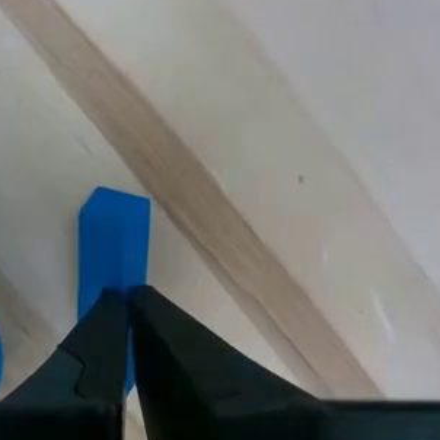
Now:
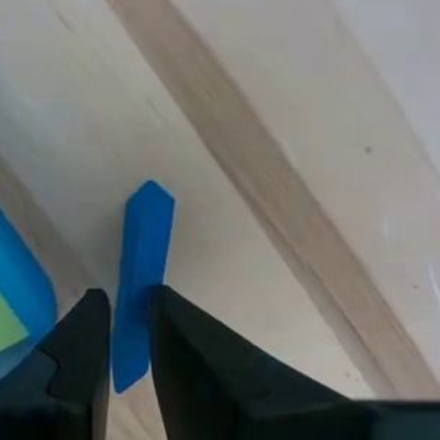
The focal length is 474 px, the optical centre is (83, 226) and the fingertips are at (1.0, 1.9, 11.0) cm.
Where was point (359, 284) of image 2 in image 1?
[302, 310]
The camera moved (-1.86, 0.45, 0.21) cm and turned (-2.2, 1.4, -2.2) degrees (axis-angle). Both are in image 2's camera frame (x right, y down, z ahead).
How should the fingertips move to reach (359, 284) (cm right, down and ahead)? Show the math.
Same point in image 1: (302, 310)
Lens distortion: small
With the camera's turn undone = (302, 310) rotated by (2.2, -1.4, 2.2) degrees = (284, 299)
Disparity in x = 284 - 359 = -75 px
Pixels from centre = 284 - 83 = 201 px
Depth = (focal length * move right - pixels from centre * move ahead) / disparity = (474 * (-1.86) - 201 * 0.21) / (-75) = (-881.64 - 42.21) / (-75) = -923.85 / (-75) = 12.3 cm
Right of the camera = (x - centre x) * depth / focal length = (359 - 83) * 12.3 / 474 = 7.2 cm
Down from the camera = (y - centre y) * depth / focal length = (284 - 226) * 12.3 / 474 = 1.5 cm
From the fingertips = (right, down, depth) - fingertips = (7.2, 1.5, 12.3) - (1.0, 1.9, 11.0) = (6.2, -0.4, 1.3) cm
Between the fingers? no
